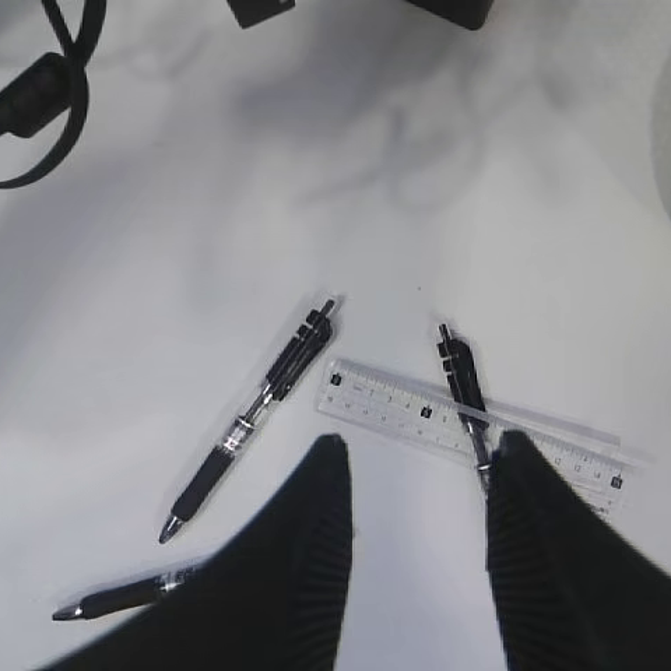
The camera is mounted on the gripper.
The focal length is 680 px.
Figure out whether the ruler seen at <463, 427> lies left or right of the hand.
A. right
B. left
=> A. right
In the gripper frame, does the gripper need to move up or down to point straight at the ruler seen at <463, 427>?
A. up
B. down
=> B. down
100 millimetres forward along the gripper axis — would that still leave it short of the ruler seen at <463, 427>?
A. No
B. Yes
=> B. Yes
